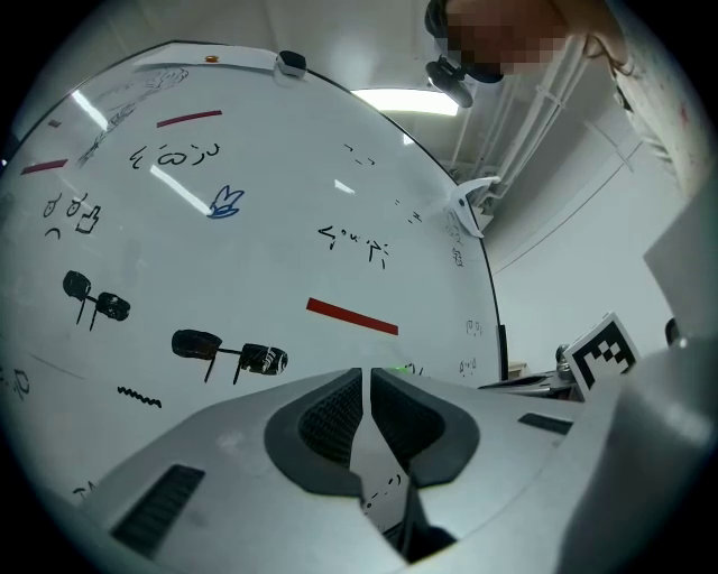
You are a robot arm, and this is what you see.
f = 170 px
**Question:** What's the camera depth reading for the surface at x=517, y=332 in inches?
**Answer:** approx. 73.3 in

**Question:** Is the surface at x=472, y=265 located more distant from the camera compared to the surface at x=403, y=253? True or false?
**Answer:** true

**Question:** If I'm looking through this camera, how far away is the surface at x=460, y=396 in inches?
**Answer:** approx. 2.6 in

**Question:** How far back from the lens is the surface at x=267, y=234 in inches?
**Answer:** approx. 5.0 in

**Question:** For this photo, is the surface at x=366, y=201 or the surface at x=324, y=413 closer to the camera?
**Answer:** the surface at x=324, y=413

